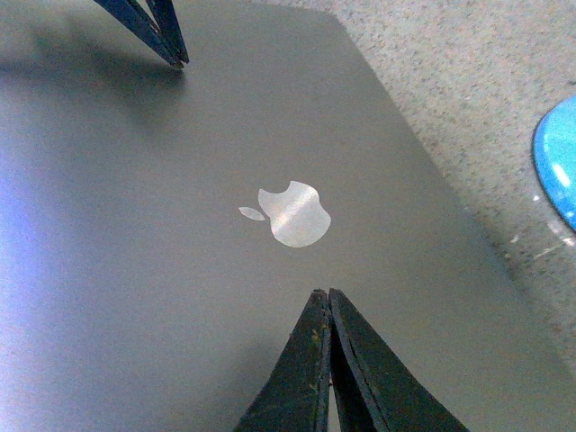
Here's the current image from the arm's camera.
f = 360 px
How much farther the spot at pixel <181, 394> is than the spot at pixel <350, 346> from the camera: 4 cm.
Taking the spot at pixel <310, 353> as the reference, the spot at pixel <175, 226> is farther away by 7 cm.
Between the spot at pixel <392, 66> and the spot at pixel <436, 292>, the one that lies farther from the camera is the spot at pixel <392, 66>.
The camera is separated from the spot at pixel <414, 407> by 6 cm.
